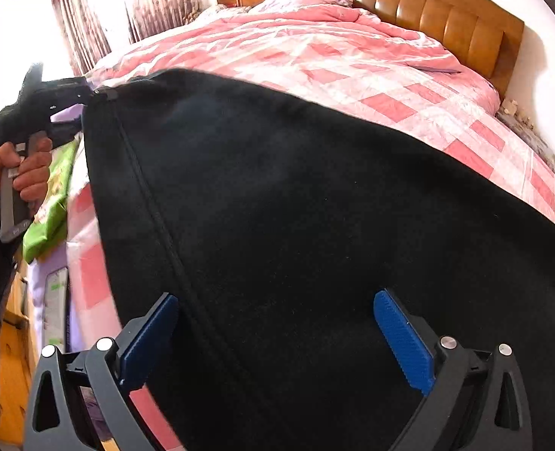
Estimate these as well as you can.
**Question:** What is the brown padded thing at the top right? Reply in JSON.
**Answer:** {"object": "headboard"}

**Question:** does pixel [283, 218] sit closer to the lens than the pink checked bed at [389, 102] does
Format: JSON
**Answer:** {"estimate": true}

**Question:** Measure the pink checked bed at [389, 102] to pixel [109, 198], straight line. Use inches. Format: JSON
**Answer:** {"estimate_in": 13.1}

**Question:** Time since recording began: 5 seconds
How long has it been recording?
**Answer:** It has been recording for 5 seconds.

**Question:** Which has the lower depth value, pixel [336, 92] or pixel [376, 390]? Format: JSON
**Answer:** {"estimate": "pixel [376, 390]"}

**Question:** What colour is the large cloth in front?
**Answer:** The large cloth in front is black.

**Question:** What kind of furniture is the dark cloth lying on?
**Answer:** A bed

